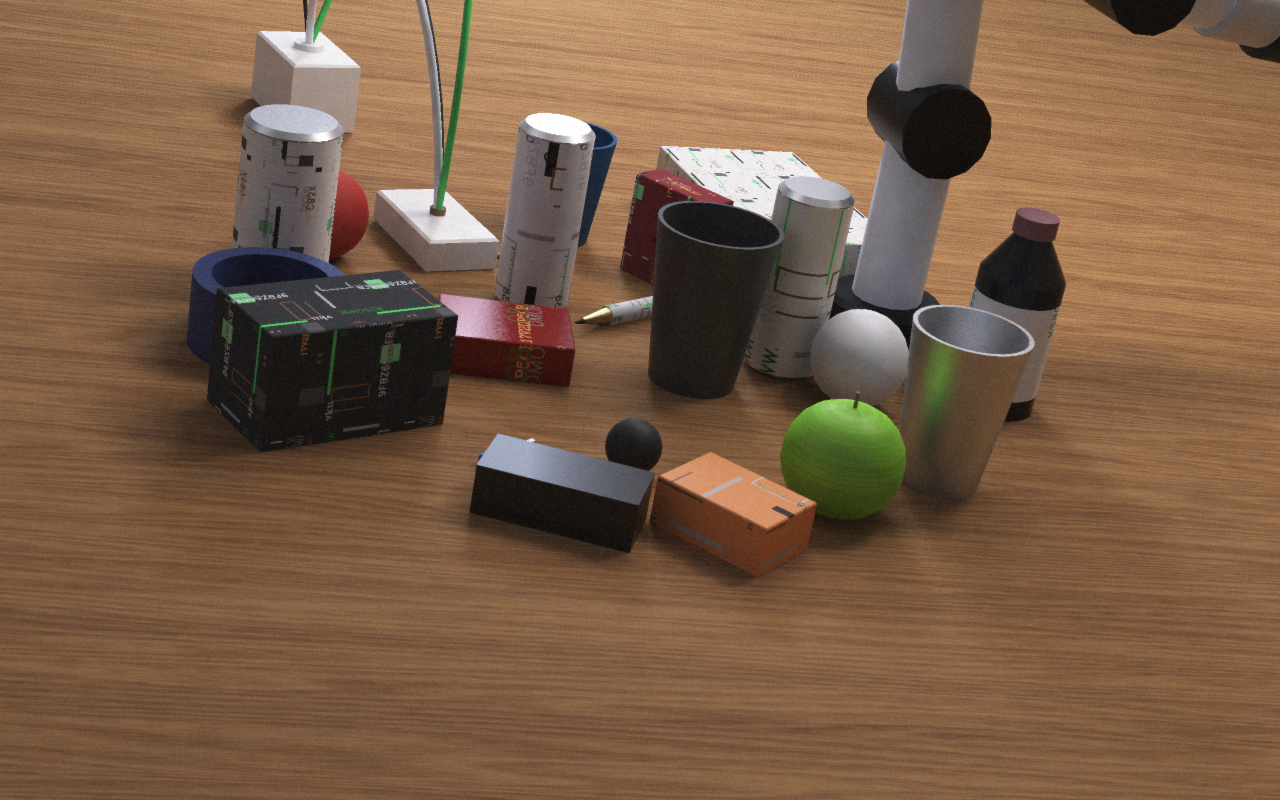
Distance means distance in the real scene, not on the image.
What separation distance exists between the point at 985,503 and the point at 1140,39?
140.7 centimetres

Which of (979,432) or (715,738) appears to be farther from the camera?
(979,432)

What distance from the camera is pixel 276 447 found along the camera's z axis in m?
1.248

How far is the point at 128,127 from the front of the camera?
5.603ft

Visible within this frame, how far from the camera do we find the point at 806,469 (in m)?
1.259

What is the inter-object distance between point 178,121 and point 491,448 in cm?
64.3

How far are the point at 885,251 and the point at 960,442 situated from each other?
0.777 feet

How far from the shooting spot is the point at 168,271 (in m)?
1.460

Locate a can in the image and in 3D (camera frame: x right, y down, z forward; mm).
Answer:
(544, 210), at (-66, -130, 1461)

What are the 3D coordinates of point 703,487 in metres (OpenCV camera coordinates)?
(0.037, 0.051, 1.228)

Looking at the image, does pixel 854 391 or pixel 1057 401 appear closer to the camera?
pixel 854 391

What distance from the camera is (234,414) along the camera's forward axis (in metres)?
1.263

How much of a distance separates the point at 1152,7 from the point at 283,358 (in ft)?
2.077

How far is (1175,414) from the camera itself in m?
1.532

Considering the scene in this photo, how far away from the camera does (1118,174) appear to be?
81.01 inches

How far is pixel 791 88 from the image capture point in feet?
7.015

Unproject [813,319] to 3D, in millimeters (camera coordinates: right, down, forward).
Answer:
(118, -55, 1447)
